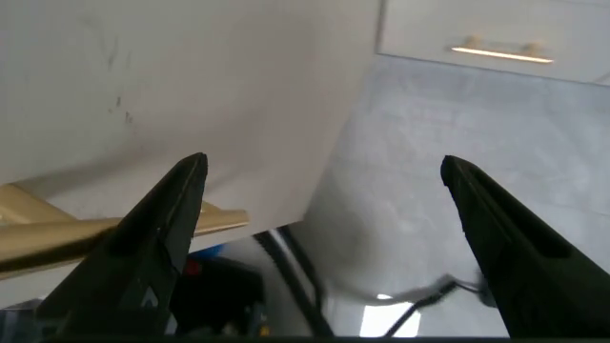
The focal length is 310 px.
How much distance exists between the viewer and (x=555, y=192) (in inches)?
26.84

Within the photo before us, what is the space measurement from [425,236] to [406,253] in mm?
58

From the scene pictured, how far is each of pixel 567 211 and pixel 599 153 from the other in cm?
14.4

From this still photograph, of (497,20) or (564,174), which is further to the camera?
(564,174)

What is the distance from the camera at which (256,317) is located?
55.6cm

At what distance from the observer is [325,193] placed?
0.750 meters

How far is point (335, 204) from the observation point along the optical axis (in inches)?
29.25

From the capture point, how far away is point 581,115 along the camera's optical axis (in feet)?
2.253

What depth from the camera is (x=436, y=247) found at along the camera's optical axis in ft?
2.305

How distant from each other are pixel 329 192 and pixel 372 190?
101 mm

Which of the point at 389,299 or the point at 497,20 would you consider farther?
the point at 389,299

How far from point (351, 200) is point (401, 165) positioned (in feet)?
0.474

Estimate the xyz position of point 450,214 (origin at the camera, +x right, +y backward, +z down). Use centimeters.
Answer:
(33.6, -70.8, 10.1)

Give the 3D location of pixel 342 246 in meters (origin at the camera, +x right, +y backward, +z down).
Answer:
(0.093, -0.732, 0.177)

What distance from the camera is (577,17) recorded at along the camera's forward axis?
1.527 ft

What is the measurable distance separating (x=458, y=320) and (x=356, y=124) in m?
0.492

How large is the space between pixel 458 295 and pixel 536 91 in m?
0.492

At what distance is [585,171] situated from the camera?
2.223ft

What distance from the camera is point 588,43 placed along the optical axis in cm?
52.2

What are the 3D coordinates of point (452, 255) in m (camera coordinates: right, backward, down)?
(0.334, -0.695, 0.191)

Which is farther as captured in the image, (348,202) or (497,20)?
(348,202)
